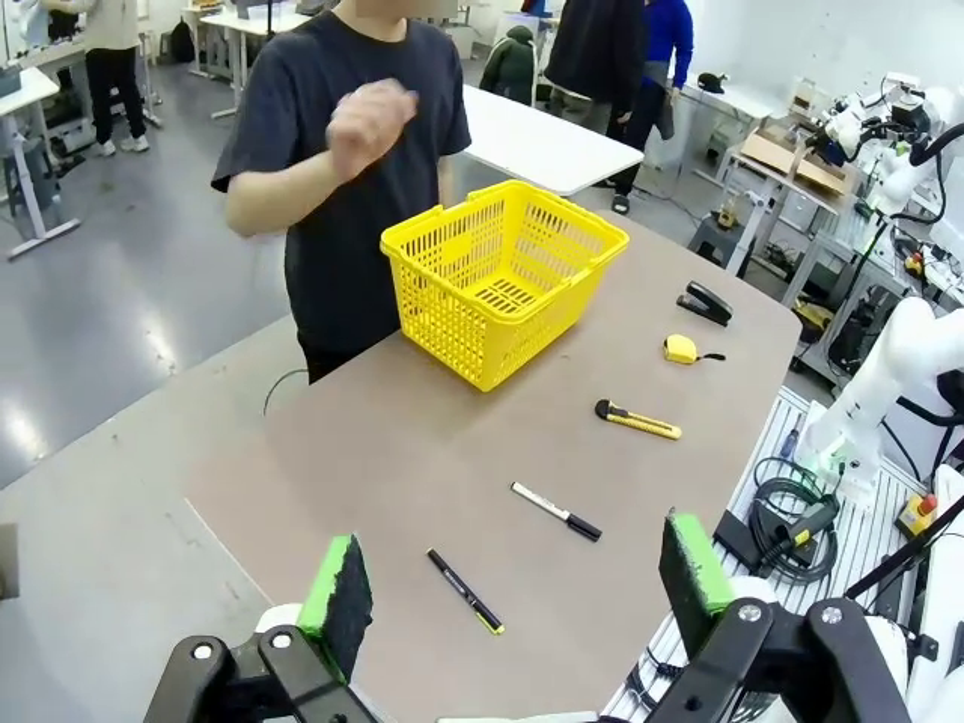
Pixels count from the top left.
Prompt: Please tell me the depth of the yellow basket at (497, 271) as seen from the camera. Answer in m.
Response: Approx. 1.046 meters

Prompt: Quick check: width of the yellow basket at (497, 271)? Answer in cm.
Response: Approx. 30.8 centimeters

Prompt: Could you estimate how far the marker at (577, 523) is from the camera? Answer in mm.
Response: Approx. 696 millimeters

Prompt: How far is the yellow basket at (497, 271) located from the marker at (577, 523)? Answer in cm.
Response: Approx. 53.3 centimeters

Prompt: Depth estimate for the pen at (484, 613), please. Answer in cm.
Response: Approx. 59.3 centimeters

